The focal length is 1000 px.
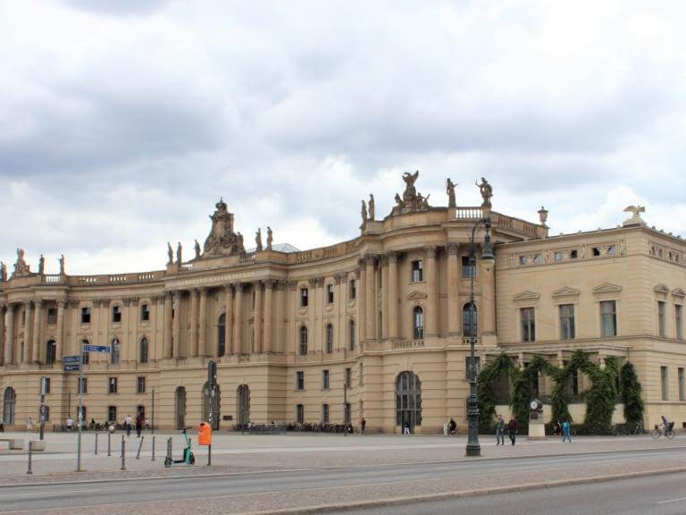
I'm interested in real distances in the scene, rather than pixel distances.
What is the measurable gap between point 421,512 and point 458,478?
7.39 meters

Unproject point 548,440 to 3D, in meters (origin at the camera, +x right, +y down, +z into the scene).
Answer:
(12.60, 11.18, 60.54)

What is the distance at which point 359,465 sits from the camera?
36.1 m

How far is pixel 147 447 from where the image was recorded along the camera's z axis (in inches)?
2206

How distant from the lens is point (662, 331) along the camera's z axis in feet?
236

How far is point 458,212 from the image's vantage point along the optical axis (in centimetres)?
7737

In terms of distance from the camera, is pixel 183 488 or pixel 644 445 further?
pixel 644 445

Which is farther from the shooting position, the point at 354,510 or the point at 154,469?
the point at 154,469

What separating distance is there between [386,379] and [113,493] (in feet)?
183

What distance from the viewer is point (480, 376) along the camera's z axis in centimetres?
7151

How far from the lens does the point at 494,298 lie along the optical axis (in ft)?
252

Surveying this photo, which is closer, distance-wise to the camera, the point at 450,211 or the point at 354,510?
the point at 354,510

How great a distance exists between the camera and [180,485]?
2735 cm

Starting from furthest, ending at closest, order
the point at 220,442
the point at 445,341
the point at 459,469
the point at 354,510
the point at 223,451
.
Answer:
the point at 445,341 → the point at 220,442 → the point at 223,451 → the point at 459,469 → the point at 354,510

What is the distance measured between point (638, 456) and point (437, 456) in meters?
8.03

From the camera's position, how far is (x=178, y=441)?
66.9m

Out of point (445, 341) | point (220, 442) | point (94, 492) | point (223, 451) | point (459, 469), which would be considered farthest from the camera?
point (445, 341)

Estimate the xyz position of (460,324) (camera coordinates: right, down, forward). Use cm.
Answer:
(897, 508, 7580)

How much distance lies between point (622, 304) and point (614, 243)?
4.40 meters

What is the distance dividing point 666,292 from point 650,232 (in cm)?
497

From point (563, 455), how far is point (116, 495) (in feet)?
75.2

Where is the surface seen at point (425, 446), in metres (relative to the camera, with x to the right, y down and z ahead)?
(4.33, 9.89, 52.05)

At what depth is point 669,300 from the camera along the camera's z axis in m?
72.8
